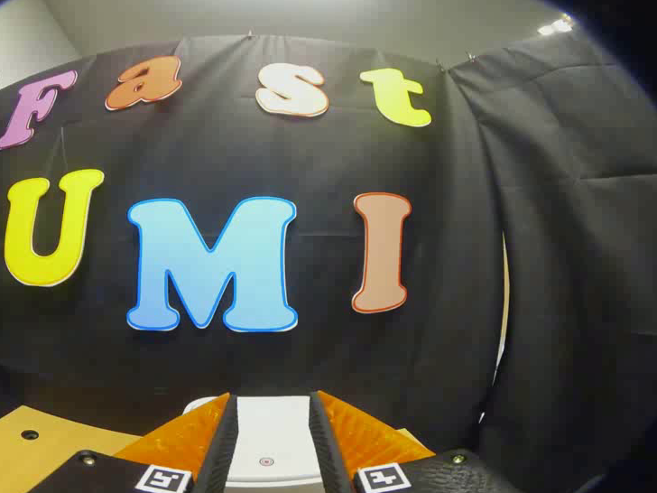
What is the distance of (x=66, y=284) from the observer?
41.4cm

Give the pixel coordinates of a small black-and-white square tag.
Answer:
[162, 479]

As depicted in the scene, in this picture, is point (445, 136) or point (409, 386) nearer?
point (409, 386)

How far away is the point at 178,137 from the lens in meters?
0.54

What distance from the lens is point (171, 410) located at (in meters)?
0.47

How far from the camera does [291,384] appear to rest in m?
0.55

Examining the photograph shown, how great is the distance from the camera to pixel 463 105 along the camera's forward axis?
2.575 feet

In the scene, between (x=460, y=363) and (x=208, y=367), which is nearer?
(x=208, y=367)

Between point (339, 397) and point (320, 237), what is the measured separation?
42.0cm

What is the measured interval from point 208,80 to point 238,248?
0.52m

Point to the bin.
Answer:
(271, 451)

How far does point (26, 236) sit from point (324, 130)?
2.506 ft

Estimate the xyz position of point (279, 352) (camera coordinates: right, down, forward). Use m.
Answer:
(-0.095, 0.245, 0.546)

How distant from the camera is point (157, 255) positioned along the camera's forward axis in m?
0.48

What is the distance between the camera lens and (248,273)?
52.3 centimetres

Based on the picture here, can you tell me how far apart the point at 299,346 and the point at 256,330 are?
0.10m

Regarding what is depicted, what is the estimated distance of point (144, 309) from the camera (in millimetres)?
463

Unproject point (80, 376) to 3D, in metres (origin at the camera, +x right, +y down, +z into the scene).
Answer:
(-0.548, 0.329, 0.404)

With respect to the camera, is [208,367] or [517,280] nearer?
[208,367]
